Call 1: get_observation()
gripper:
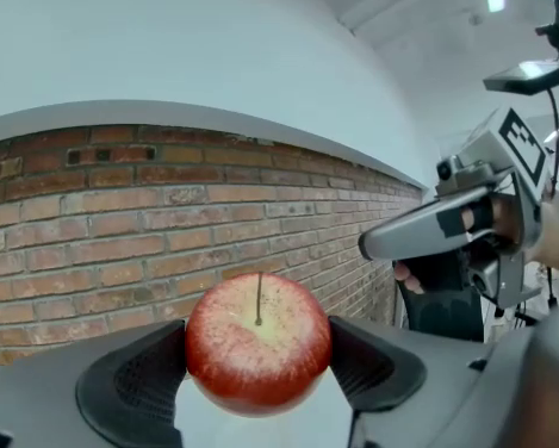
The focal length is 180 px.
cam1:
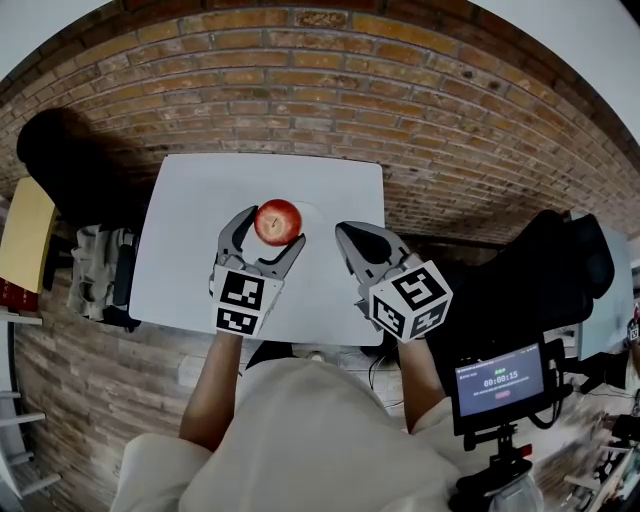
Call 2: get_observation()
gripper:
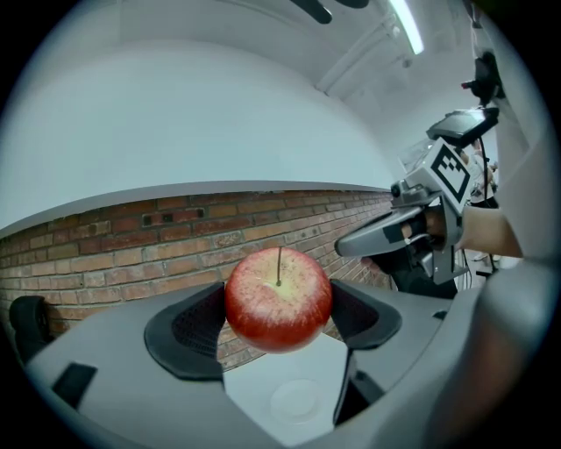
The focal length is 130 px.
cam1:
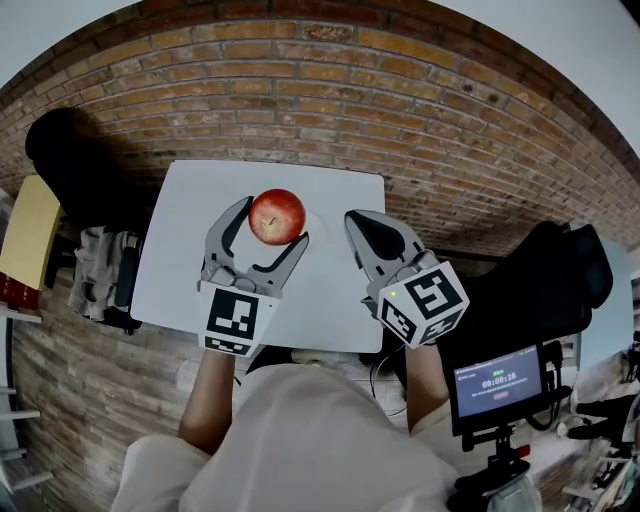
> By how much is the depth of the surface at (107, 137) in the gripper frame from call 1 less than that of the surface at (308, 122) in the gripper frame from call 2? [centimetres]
44.3 centimetres.
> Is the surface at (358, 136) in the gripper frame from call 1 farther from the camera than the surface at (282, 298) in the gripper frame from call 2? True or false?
True.
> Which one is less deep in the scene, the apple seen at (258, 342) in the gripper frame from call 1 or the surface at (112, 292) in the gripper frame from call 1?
The apple seen at (258, 342) in the gripper frame from call 1.
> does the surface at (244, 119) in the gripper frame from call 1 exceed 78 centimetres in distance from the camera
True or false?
False.
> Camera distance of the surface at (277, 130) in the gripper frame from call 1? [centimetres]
49.1 centimetres.
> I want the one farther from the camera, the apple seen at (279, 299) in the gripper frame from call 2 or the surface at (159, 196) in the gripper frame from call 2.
The surface at (159, 196) in the gripper frame from call 2.
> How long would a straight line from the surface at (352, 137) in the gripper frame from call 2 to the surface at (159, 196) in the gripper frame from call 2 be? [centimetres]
166.5 centimetres.
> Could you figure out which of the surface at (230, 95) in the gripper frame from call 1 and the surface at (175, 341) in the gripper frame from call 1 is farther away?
The surface at (230, 95) in the gripper frame from call 1.
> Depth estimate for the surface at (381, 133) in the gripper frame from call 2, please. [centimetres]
211.3 centimetres.
